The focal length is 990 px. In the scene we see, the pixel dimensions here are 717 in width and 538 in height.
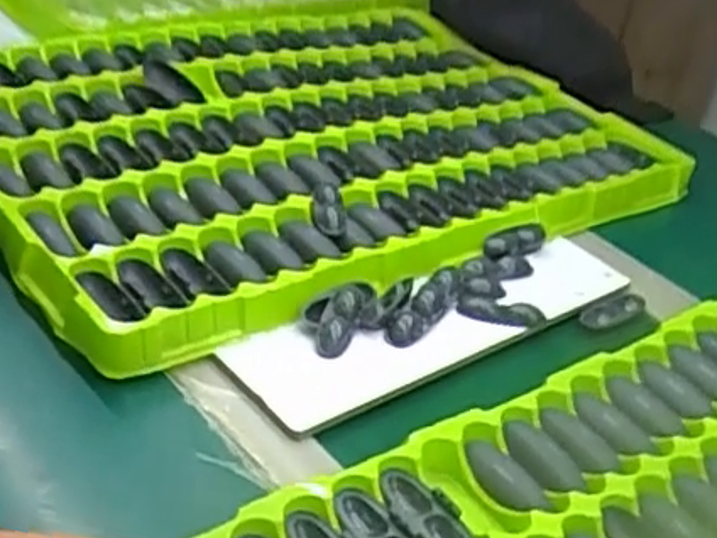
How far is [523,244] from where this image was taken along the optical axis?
0.738 meters

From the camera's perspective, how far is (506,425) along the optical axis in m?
0.571

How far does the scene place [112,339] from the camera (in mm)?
565

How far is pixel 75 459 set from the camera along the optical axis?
0.582m

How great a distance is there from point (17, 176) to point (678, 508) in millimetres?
485

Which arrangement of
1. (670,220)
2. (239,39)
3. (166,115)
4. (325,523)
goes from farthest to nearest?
(239,39) → (670,220) → (166,115) → (325,523)

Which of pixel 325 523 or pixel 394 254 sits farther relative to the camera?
pixel 394 254

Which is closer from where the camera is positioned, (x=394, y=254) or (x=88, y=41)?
(x=394, y=254)

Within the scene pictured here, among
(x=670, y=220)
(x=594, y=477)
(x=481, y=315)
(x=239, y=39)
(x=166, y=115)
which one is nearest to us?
(x=594, y=477)

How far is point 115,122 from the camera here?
76.5 centimetres

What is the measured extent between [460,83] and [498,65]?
0.074 meters

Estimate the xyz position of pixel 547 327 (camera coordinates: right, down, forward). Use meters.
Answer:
(0.128, 0.040, 0.686)

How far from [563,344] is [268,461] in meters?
0.240

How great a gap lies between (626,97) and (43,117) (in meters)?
0.537

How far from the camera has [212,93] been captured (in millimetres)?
904

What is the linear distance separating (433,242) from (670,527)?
9.84 inches

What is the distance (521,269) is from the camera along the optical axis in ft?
2.367

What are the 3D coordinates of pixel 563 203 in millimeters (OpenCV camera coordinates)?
(158, -50, 781)

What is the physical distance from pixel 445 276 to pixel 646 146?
30.2 cm

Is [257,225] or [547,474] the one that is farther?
[257,225]

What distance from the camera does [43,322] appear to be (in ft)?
1.997

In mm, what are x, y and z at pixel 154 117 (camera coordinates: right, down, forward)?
(-162, -120, 784)

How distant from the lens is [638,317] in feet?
2.384
